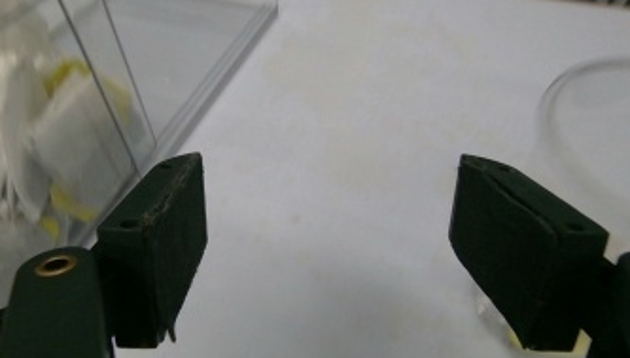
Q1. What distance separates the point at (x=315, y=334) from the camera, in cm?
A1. About 16.8 centimeters.

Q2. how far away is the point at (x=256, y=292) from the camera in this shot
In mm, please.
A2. About 178 millimeters.

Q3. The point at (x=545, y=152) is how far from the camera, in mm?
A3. About 233 millimeters.

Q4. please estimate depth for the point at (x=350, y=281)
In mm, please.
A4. About 183 millimeters.

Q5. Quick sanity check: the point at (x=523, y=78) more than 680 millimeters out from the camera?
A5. No.

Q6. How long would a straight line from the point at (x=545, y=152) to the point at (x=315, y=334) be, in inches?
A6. About 6.4 inches.

